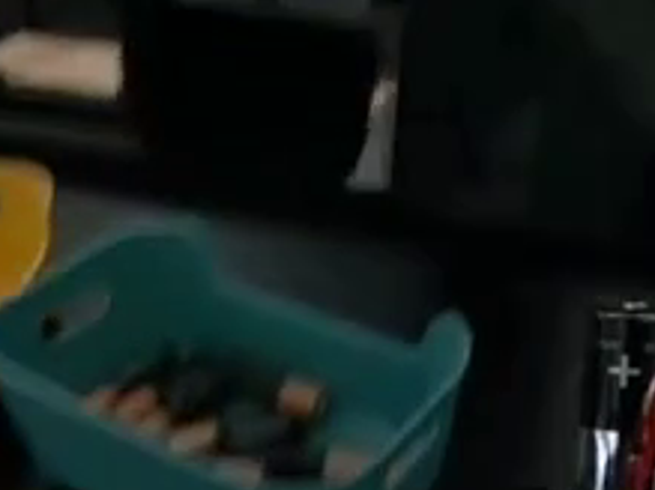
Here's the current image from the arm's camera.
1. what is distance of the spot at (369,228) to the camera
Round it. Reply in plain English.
Approximately 20 inches.
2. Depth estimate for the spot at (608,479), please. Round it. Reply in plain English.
4 inches.
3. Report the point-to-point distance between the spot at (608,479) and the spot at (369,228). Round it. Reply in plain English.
That's roughly 16 inches.
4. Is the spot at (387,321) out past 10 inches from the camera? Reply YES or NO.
YES.
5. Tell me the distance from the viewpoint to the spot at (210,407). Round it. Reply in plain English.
Around 15 inches.
